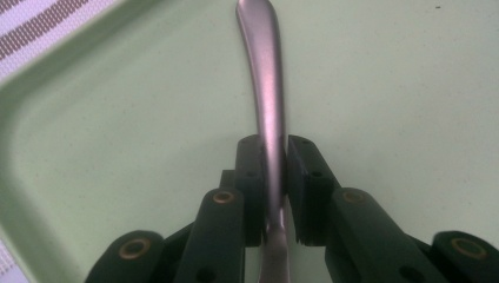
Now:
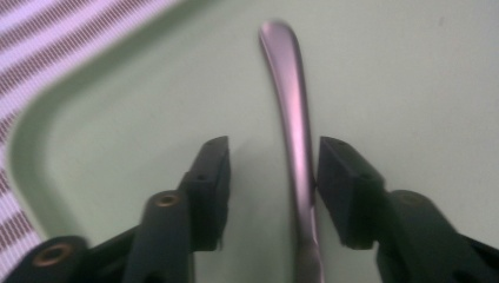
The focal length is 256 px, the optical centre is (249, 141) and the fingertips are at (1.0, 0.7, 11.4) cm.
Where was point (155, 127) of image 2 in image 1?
[129, 126]
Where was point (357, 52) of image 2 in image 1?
[343, 41]
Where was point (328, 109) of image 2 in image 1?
[306, 104]
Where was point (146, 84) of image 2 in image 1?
[117, 77]
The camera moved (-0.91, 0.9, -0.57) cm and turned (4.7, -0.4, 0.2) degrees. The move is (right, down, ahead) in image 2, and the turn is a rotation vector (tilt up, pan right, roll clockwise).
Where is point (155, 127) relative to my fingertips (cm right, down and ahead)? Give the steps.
Match in image 1: (129, 126)
Lens distortion: small
Without the rotation = (129, 126) rotated by (-4.7, 0.4, -0.2) degrees = (131, 147)
Shift in x = 131 - 155 = -24 px
Pixels from centre = 131 - 249 = -118 px
Depth = (focal length * move right - pixels from centre * move ahead) / shift = (256 * (-0.91) - (-118) * (-0.57)) / (-24) = (-232.96 - 67.26) / (-24) = -300.22 / (-24) = 12.5 cm
Right of the camera = (x - centre x) * depth / focal length = (155 - 249) * 12.5 / 256 = -4.6 cm
Down from the camera = (y - centre y) * depth / focal length = (127 - 141) * 12.5 / 256 = -0.7 cm
Offset = (right, down, depth) - fingertips = (-4.6, -0.7, 12.5) - (1.0, 0.7, 11.4) = (-5.6, -1.4, 1.1) cm
Would the fingertips close on that exact spot? no
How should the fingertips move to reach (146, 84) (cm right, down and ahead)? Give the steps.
Match in image 1: (117, 77)
Lens distortion: small
Without the rotation = (117, 77) rotated by (-4.7, 0.4, -0.2) degrees = (121, 100)
Shift in x = 121 - 146 = -25 px
Pixels from centre = 121 - 249 = -128 px
Depth = (focal length * move right - pixels from centre * move ahead) / shift = (256 * (-0.91) - (-128) * (-0.57)) / (-25) = (-232.96 - 72.96) / (-25) = -305.92 / (-25) = 12.2 cm
Right of the camera = (x - centre x) * depth / focal length = (146 - 249) * 12.2 / 256 = -4.9 cm
Down from the camera = (y - centre y) * depth / focal length = (84 - 141) * 12.2 / 256 = -2.7 cm
Offset = (right, down, depth) - fingertips = (-4.9, -2.7, 12.2) - (1.0, 0.7, 11.4) = (-5.9, -3.4, 0.8) cm
Would the fingertips close on that exact spot? no
